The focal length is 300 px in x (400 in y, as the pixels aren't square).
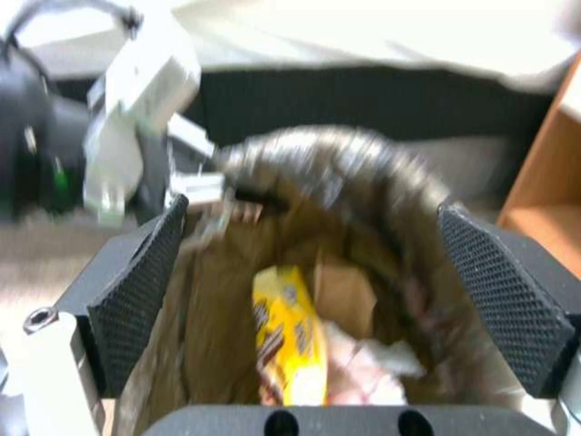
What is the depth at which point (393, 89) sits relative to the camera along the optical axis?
0.533 meters

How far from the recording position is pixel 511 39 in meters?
0.495

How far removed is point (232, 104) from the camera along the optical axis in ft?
1.675

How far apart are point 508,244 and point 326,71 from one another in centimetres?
45.4

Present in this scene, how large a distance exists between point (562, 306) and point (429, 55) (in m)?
0.512

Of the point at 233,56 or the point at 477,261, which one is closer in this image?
the point at 477,261

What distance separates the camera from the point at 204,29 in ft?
1.396

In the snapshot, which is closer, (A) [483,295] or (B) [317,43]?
(A) [483,295]

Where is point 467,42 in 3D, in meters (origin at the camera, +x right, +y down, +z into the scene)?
(0.293, -0.221, 0.490)

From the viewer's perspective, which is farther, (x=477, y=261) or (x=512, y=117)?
(x=512, y=117)

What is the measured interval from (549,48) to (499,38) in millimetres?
100

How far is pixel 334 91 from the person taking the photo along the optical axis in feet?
1.704

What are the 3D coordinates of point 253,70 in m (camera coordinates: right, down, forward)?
(-0.063, -0.182, 0.483)

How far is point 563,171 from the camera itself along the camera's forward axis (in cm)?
63.9

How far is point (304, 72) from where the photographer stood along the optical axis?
496 mm

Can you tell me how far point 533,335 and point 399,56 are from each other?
49.2 cm

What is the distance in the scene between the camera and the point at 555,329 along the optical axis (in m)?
0.069

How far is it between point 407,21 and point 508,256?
1.534 ft

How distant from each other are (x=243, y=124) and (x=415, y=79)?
0.316 m

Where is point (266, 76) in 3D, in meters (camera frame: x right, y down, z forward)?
(-0.043, -0.177, 0.491)

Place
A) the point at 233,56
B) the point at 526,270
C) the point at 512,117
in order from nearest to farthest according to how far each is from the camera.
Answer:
the point at 526,270 < the point at 233,56 < the point at 512,117

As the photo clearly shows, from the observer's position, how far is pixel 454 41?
1.599 ft

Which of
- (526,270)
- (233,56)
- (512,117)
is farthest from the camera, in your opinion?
(512,117)
